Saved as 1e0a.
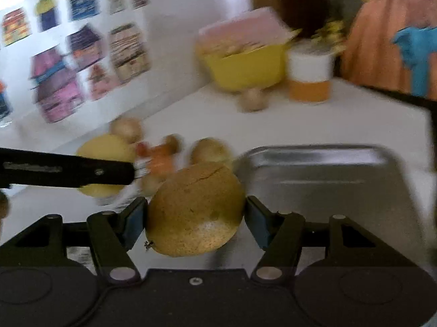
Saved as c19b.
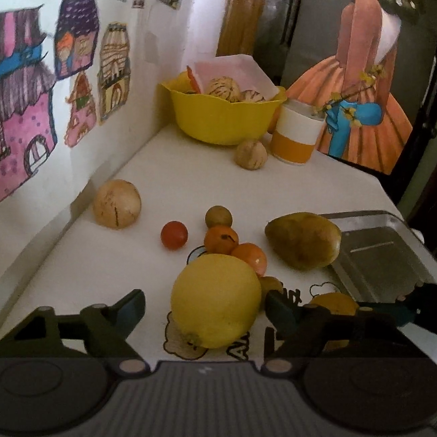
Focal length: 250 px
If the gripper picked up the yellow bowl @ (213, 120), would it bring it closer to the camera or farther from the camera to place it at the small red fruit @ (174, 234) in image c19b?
Closer.
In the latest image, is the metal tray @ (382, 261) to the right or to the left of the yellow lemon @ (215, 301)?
Right.
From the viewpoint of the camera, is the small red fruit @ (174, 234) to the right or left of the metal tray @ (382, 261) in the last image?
Left.
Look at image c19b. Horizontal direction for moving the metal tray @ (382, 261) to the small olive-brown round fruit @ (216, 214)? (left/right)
Left.
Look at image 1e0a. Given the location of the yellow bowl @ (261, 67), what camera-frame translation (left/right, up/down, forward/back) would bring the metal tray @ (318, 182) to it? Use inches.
0.8 inches left; 7.0 inches up; 6.6 inches forward.
